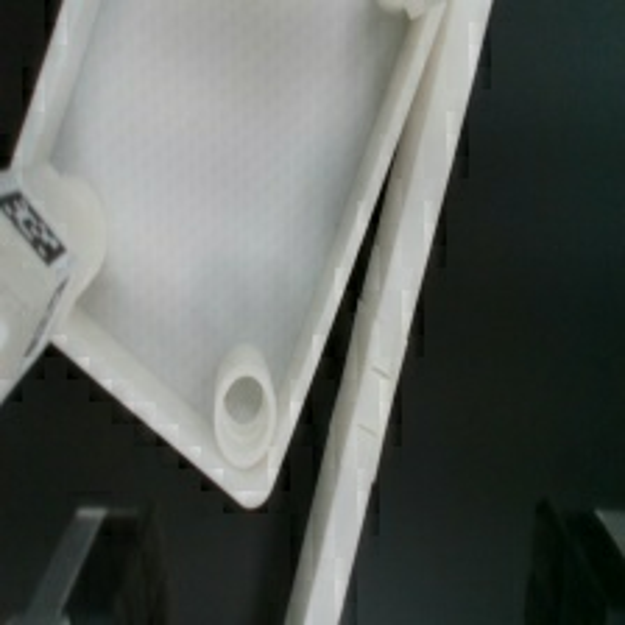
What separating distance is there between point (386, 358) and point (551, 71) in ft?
0.494

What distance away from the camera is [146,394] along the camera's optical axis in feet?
0.747

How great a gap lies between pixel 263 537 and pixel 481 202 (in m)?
0.182

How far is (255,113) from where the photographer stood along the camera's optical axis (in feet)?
0.799

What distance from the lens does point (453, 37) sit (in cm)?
23.4

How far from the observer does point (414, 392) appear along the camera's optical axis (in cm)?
28.8

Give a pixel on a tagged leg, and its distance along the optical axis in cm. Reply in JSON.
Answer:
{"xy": [29, 241], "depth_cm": 14.9}

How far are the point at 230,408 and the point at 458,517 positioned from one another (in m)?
0.166

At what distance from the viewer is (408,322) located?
0.823 ft

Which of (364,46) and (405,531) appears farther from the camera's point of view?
(405,531)

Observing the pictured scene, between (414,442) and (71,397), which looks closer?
(71,397)

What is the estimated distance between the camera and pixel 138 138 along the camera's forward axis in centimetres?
23.3

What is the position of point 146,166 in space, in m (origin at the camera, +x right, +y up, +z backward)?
(-0.091, 0.042, -0.235)

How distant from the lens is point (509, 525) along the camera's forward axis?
0.318 meters

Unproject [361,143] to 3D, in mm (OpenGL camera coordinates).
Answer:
(26, 54, -257)

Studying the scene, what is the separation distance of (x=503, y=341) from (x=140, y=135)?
23.7 centimetres

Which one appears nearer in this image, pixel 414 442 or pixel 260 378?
pixel 260 378

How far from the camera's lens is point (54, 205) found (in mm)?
183

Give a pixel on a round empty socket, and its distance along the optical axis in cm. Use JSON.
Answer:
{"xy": [246, 403], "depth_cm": 25.8}
